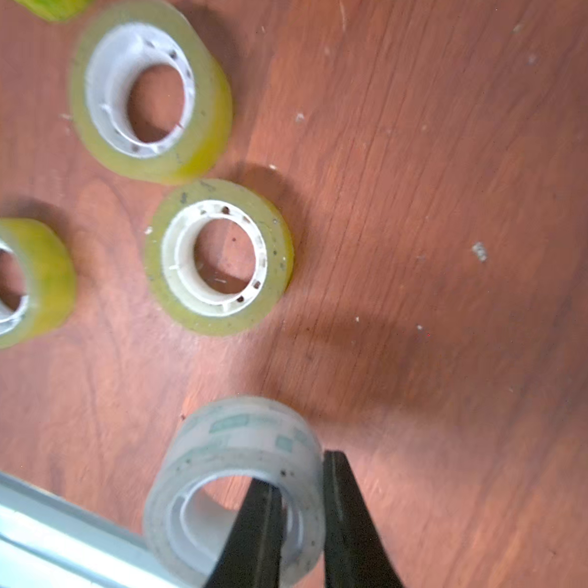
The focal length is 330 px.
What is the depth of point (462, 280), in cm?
11.7
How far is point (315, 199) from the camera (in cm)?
11.7
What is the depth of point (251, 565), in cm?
6.0
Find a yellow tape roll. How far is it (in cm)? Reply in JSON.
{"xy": [142, 34], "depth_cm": 10.1}
